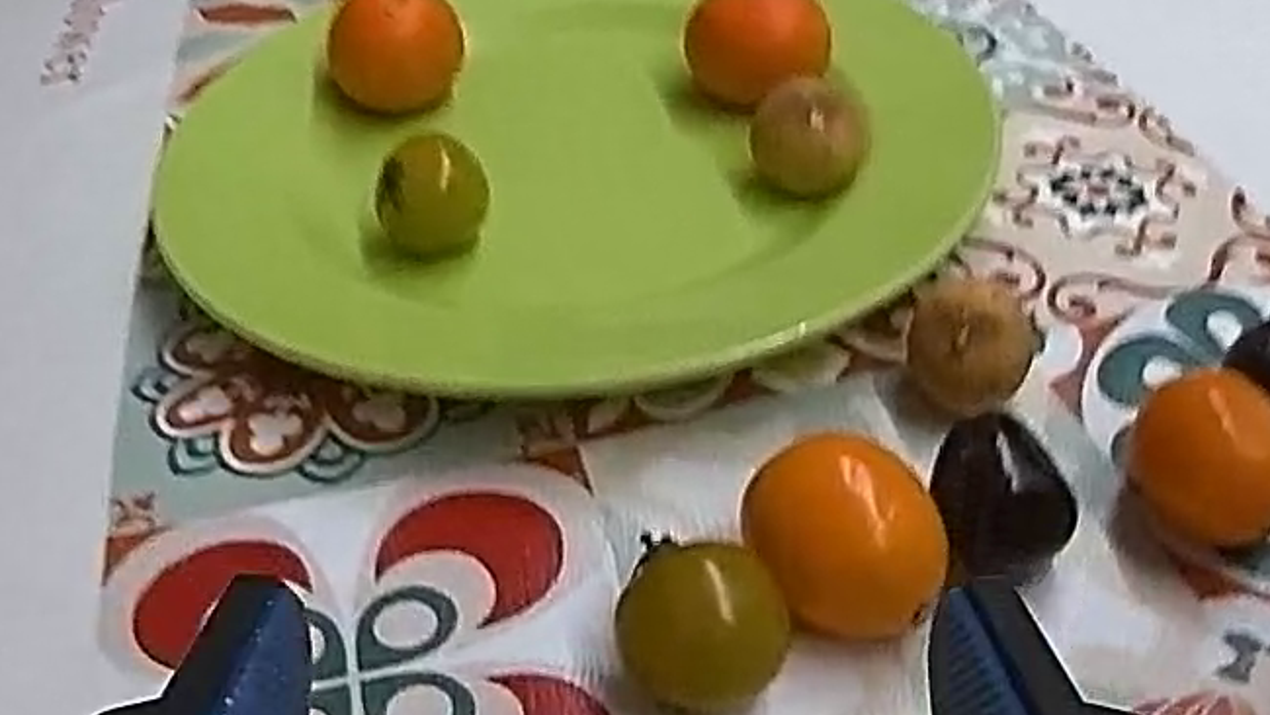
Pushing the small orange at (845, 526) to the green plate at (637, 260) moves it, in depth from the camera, farther
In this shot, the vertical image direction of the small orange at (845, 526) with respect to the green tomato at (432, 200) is down.
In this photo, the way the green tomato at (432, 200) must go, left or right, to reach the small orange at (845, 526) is right.
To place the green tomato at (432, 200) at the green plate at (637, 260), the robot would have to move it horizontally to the right in the image.
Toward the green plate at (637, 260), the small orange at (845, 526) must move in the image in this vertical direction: up.
